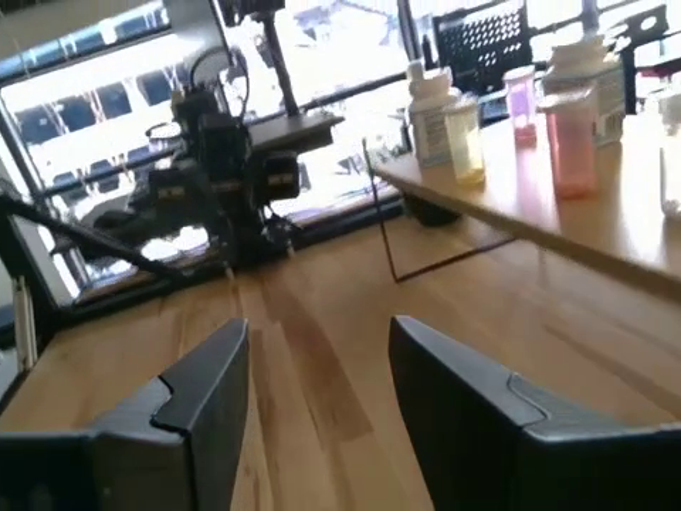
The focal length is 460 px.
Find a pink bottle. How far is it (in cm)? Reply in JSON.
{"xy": [568, 107], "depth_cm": 26.5}
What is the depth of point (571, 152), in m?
0.28
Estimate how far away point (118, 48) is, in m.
2.92
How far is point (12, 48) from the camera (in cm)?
290.5
